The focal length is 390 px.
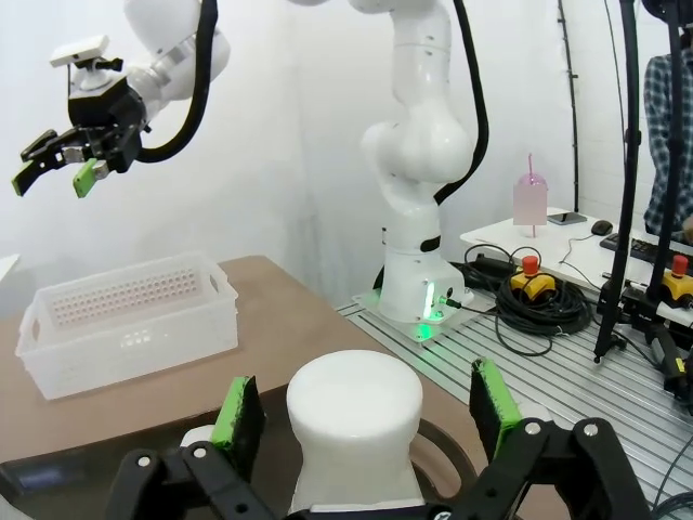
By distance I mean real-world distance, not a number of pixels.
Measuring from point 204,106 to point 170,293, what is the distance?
1.026 feet

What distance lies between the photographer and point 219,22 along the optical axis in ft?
3.630

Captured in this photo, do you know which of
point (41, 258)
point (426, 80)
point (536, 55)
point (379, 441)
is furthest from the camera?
point (536, 55)

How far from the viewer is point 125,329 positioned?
0.383 metres

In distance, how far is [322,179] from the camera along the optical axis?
4.795 feet

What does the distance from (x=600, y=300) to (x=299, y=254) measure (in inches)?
42.03

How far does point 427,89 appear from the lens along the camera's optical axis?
24.29 inches

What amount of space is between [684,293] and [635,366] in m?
0.207

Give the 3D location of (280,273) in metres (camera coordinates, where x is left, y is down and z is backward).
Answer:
(0.116, 0.015, -0.694)

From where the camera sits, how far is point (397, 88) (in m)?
0.651

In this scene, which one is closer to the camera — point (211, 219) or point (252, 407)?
point (252, 407)

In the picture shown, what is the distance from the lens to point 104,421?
33.8 centimetres

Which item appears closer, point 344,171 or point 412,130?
point 412,130

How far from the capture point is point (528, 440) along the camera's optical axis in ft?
0.293

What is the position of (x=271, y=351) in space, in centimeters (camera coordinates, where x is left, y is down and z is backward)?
(9.3, 10.7, -47.1)

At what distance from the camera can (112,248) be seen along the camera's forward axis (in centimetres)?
114.2

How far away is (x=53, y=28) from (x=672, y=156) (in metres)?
1.674

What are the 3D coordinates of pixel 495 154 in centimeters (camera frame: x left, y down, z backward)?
(-75.8, -56.2, -184.3)

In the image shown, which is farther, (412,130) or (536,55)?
(536,55)

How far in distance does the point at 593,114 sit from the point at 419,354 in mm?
2222

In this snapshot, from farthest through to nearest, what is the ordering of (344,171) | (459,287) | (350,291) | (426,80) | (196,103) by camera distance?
1. (350,291)
2. (344,171)
3. (459,287)
4. (426,80)
5. (196,103)

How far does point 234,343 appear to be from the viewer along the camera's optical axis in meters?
0.475

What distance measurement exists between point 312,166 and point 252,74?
40.8 centimetres
